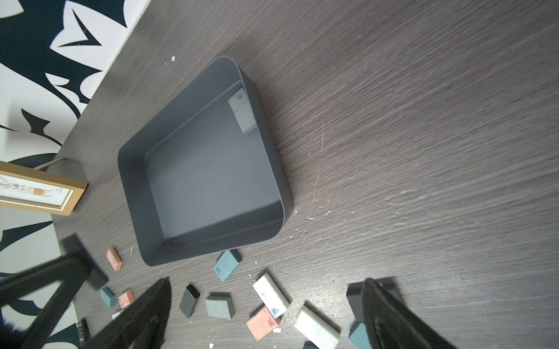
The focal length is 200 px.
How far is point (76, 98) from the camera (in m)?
0.491
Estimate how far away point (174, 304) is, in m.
0.357
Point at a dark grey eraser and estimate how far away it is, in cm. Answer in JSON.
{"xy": [191, 296], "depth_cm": 31.5}
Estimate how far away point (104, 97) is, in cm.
44.0
